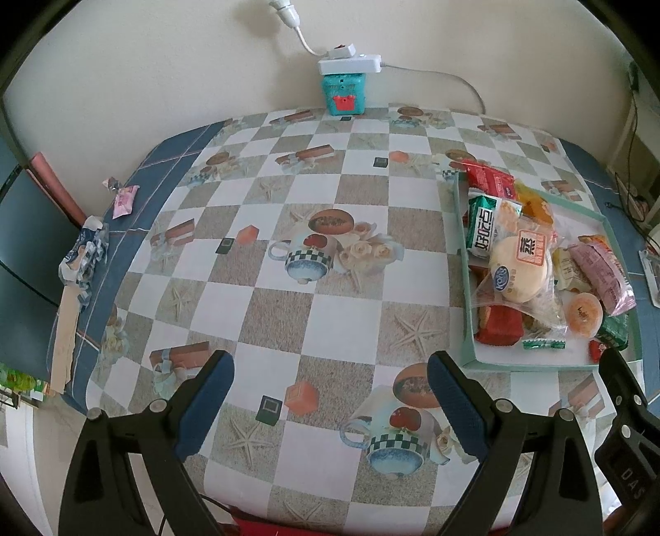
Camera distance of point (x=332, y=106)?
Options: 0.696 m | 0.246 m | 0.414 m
0.414 m
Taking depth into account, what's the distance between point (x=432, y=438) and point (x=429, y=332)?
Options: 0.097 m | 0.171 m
0.097 m
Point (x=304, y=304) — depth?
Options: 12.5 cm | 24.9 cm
24.9 cm
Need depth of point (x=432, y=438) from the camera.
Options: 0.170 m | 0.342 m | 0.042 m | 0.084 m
0.170 m
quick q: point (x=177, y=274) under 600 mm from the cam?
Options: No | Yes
Yes
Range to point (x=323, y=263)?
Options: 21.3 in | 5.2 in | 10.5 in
10.5 in
